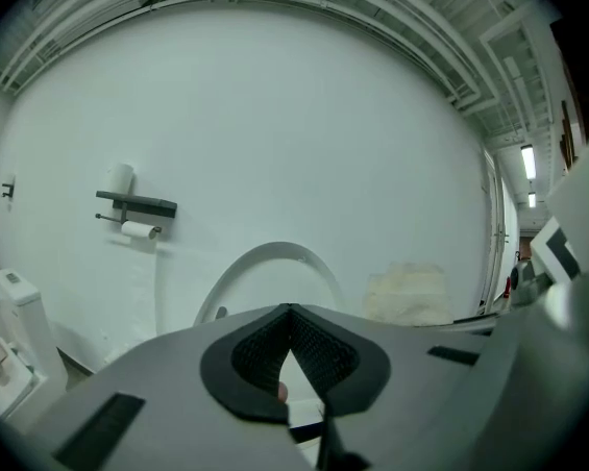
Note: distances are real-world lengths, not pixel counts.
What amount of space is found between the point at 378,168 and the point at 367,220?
23.8cm

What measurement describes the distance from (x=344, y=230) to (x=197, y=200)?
0.515 m

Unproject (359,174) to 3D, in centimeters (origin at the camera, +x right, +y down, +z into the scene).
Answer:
(25.6, -23.8, 57.3)

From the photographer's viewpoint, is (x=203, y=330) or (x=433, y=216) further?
(x=433, y=216)

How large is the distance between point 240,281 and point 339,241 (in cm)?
36.7

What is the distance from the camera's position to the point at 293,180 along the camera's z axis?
514 millimetres

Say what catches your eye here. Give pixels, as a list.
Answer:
- cloth (407, 290)

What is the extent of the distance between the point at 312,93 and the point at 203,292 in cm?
87.5

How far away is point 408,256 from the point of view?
0.642 metres

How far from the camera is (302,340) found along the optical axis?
9.0 cm

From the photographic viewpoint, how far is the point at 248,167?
480mm

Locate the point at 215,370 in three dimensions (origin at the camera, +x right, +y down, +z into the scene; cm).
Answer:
(-2.8, 4.9, 4.3)

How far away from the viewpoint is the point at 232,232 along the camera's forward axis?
1.561 feet

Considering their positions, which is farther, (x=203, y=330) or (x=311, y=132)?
(x=311, y=132)

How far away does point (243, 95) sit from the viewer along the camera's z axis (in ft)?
1.510

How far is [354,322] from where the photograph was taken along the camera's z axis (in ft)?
0.269

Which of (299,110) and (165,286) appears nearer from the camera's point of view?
(165,286)

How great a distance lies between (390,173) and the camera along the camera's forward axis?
610mm
